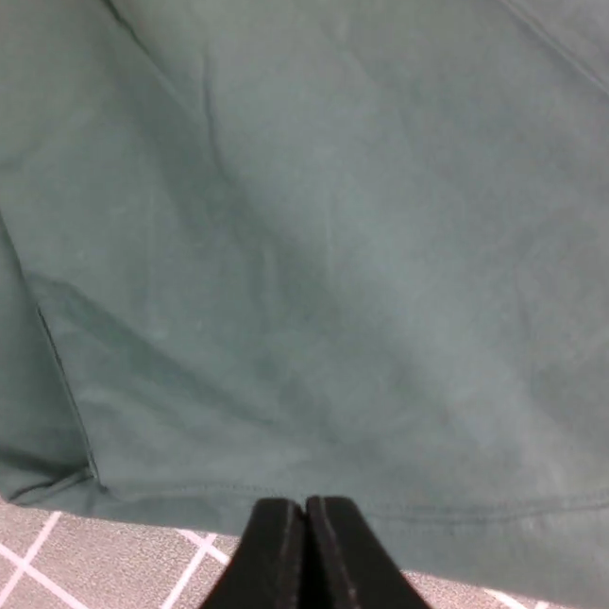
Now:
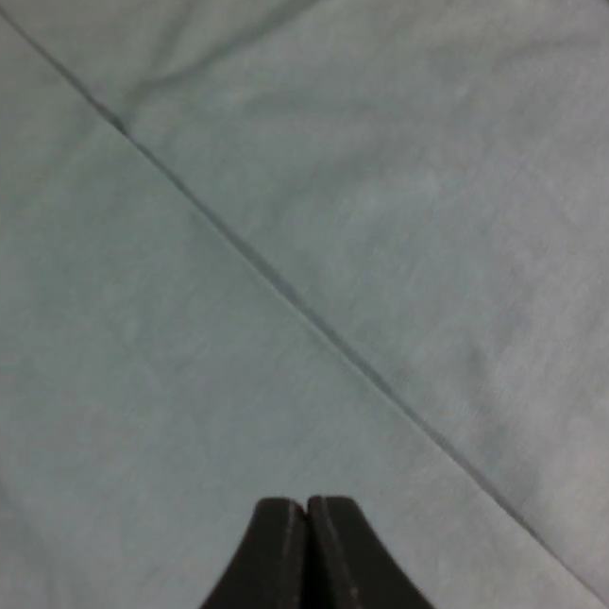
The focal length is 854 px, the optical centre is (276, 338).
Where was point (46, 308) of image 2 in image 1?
[261, 9]
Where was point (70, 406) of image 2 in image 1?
[282, 95]
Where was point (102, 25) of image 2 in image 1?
out of view
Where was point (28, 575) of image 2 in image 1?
[237, 253]
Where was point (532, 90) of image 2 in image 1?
out of view
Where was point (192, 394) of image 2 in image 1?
[400, 82]
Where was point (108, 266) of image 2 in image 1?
out of view
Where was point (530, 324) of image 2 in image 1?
out of view
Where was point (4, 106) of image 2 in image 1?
out of view
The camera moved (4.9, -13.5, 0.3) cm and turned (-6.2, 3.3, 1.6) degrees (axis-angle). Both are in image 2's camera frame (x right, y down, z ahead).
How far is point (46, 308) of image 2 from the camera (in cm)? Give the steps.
In image 1: (261, 9)
Lens distortion: small
Corrected for the turn = (261, 9) rotated by (6.2, -3.3, -1.6) degrees = (199, -102)
Parallax in y = -102 - 308 = -410 px
Pixels from centre = -102 - 338 = -440 px
Depth = (focal length × move down - pixels from centre × move ahead) / parallax = (854 × (-13.5) - (-440) × 0.3) / (-410) = (-11529 - (-132)) / (-410) = -11397 / (-410) = 27.8 cm
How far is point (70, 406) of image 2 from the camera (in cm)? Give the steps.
In image 1: (282, 95)
Lens distortion: small
Corrected for the turn = (282, 95) rotated by (6.2, -3.3, -1.6) degrees = (224, -8)
Parallax in y = -8 - 406 = -414 px
Pixels from centre = -8 - 338 = -346 px
Depth = (focal length × move down - pixels from centre × move ahead) / parallax = (854 × (-13.5) - (-346) × 0.3) / (-414) = (-11529 - (-103.8)) / (-414) = -11425.2 / (-414) = 27.6 cm
